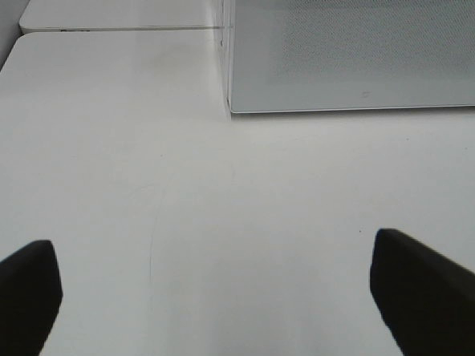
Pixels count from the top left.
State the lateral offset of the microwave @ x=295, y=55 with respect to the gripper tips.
Right by 9.9 cm
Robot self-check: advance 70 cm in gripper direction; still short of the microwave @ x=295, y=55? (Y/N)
N
